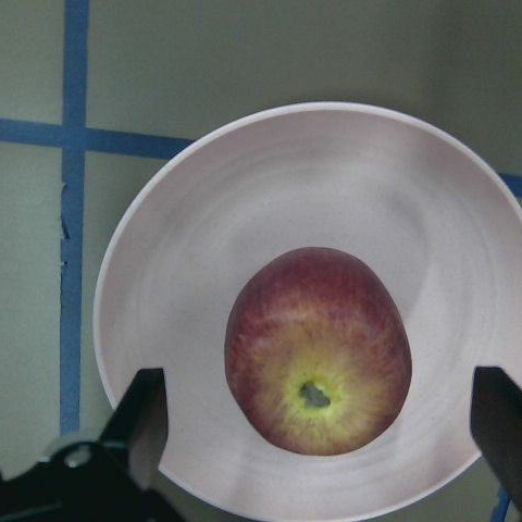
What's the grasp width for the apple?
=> 6.8 centimeters
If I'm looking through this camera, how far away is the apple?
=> 17.4 centimeters
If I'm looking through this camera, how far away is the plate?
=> 22.1 centimeters
